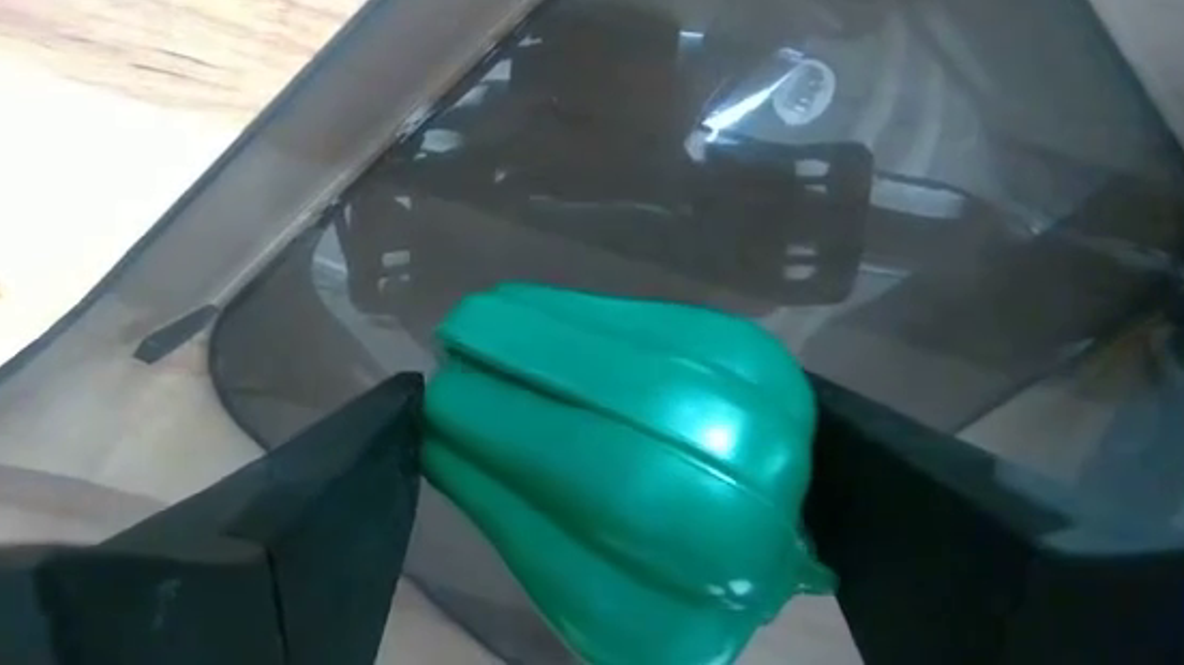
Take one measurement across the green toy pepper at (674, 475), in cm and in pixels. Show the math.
Physical span ≈ 5.0 cm
Opposite edges: (427, 475), (809, 475)
Span in pixels = 809 − 427 = 382 px
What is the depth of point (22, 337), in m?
0.148
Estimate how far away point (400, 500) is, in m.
0.092
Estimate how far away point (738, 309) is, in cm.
14.0
